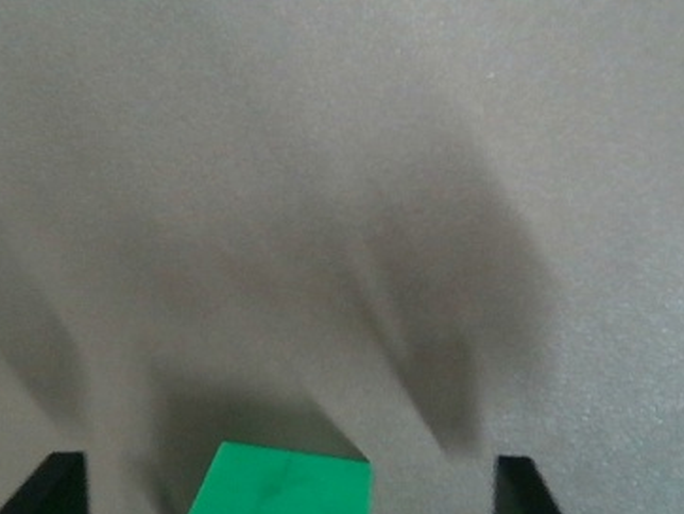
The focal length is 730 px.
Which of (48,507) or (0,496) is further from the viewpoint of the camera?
(0,496)

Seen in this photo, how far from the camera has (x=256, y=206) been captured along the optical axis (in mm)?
141

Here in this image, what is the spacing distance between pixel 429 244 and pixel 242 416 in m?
0.052

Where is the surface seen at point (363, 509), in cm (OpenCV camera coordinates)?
(0.4, 4.6, 13.4)

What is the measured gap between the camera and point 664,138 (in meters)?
0.133

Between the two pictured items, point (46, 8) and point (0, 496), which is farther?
point (0, 496)

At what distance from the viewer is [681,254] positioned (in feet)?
0.449

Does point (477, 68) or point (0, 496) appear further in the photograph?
point (0, 496)

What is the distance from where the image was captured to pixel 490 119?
13.4 cm

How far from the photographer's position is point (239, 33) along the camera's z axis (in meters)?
0.134

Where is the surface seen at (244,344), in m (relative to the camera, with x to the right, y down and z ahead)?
(-0.020, 0.017, 0.147)

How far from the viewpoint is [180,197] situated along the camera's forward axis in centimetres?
14.1

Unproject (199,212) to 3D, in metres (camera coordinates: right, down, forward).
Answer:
(-0.028, -0.009, 0.142)

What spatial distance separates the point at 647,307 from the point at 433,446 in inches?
1.97

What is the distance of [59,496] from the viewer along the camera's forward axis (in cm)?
13.8

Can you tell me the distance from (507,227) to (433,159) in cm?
1.9

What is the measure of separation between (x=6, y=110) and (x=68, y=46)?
0.71 inches

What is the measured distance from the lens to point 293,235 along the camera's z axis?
14.2 centimetres

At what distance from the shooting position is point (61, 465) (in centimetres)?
14.3

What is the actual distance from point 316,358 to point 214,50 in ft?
0.206

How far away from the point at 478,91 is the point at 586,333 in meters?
0.051
